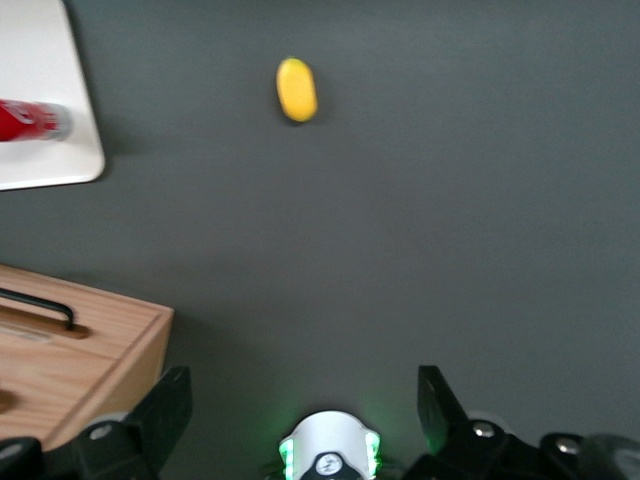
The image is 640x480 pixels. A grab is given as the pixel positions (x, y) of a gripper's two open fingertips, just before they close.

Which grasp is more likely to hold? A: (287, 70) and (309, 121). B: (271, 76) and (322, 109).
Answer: B

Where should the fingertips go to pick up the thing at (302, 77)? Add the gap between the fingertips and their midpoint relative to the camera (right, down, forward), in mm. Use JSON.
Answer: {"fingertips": [[273, 97], [319, 86]], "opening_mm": 67, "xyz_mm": [-40, -211, 545]}

